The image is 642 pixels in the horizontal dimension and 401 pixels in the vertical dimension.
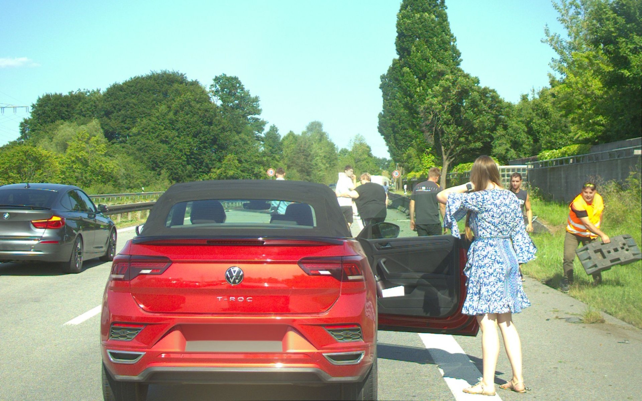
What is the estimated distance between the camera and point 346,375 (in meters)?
6.89

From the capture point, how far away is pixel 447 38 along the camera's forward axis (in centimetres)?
6370

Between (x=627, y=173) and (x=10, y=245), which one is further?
(x=627, y=173)

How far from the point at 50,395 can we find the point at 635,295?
860cm

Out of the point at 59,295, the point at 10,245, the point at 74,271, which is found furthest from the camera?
the point at 74,271

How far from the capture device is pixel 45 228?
17886 millimetres

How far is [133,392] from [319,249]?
153 cm

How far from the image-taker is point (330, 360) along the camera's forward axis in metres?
6.82

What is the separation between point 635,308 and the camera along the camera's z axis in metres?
13.6

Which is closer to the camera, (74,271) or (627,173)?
(74,271)

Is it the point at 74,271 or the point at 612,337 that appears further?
the point at 74,271

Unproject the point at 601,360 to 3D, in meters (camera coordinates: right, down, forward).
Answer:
(2.45, 1.41, 9.93)

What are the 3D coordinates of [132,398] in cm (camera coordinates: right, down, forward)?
(-118, 128, 730)

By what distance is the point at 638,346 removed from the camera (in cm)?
1080

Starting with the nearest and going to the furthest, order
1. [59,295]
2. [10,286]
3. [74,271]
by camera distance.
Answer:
[59,295], [10,286], [74,271]

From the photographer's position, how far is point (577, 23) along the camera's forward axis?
43158 mm

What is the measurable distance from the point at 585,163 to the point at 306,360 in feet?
101

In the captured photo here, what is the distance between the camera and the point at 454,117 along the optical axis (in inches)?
2104

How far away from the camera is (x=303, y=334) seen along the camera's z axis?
6.84 metres

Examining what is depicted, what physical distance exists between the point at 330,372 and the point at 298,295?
0.49m

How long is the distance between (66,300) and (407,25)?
52.0m

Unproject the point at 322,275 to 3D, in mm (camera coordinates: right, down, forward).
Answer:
(19, 473, 6931)

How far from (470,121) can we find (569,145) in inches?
428
